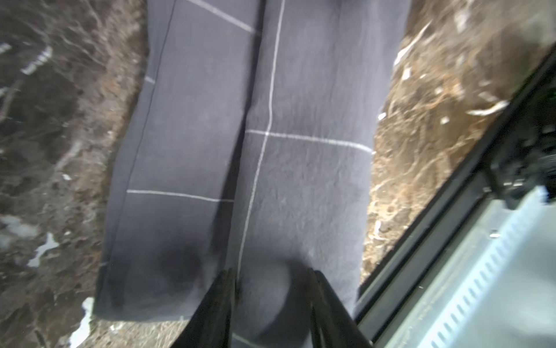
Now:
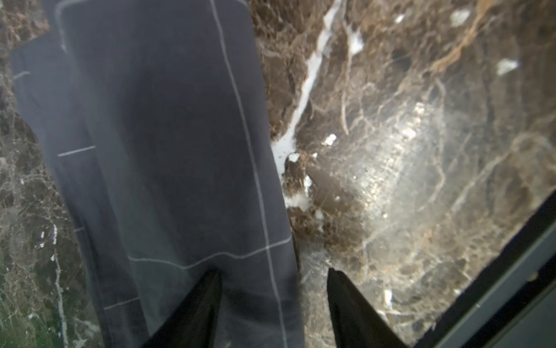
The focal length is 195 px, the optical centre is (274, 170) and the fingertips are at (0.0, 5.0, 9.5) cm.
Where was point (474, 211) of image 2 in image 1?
[421, 182]
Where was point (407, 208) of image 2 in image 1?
[400, 171]
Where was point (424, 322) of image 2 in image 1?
[388, 246]
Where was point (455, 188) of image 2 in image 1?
[418, 168]
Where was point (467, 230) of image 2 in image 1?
[417, 192]
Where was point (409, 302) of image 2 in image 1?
[385, 231]
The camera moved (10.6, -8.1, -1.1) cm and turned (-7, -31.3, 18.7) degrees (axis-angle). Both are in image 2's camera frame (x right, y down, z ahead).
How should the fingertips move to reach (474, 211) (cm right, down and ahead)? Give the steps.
Match in image 1: (421, 182)
Lens distortion: small
Corrected for the turn = (421, 182) rotated by (7, 31.3, -18.7) degrees = (755, 20)
Shift in x = 755 - 474 = 281 px
Pixels from centre = 755 - 274 = 481 px
Depth = (focal length * move right - pixels from centre * move ahead) / shift = (195 * 10.6 - 481 * (-1.1)) / 281 = (2067 - (-529.1)) / 281 = 2596.1 / 281 = 9.2 cm
Right of the camera = (x - centre x) * depth / focal length = (474 - 274) * 9.2 / 195 = 9.4 cm
Down from the camera = (y - centre y) * depth / focal length = (211 - 170) * 9.2 / 195 = 1.9 cm
From the fingertips = (right, down, depth) - fingertips = (9.4, 1.9, 9.2) - (0.0, 5.0, 9.5) = (9.4, -3.1, -0.3) cm
Between the fingers? no
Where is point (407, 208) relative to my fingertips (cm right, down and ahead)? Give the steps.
Match in image 1: (400, 171)
Lens distortion: small
Corrected for the turn = (400, 171) rotated by (7, 31.3, -18.7) degrees = (662, 28)
Shift in x = 662 - 407 = 255 px
Pixels from centre = 662 - 274 = 388 px
Depth = (focal length * move right - pixels from centre * move ahead) / shift = (195 * 10.6 - 388 * (-1.1)) / 255 = (2067 - (-426.8)) / 255 = 2493.8 / 255 = 9.8 cm
Right of the camera = (x - centre x) * depth / focal length = (407 - 274) * 9.8 / 195 = 6.7 cm
Down from the camera = (y - centre y) * depth / focal length = (208 - 170) * 9.8 / 195 = 1.9 cm
From the fingertips = (right, down, depth) - fingertips = (6.7, 1.9, 9.8) - (0.0, 5.0, 9.5) = (6.7, -3.1, 0.3) cm
Between the fingers? no
